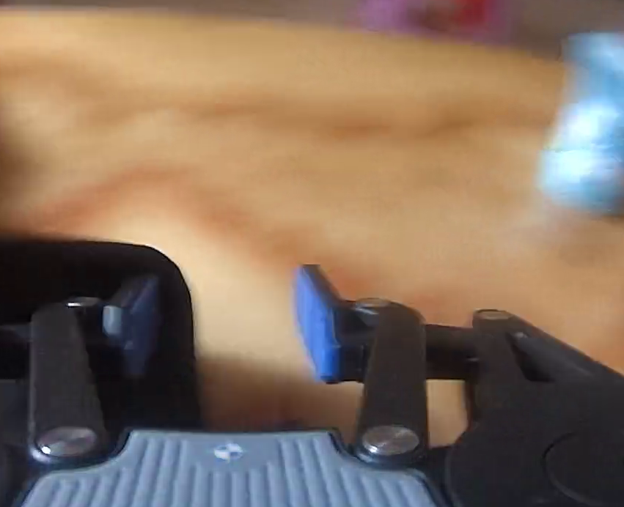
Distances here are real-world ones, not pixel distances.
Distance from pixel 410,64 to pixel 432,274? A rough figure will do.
147 mm.
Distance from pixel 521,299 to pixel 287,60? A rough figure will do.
185 mm.
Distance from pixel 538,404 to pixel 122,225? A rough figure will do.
196 mm.
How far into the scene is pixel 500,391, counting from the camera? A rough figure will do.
74 mm.
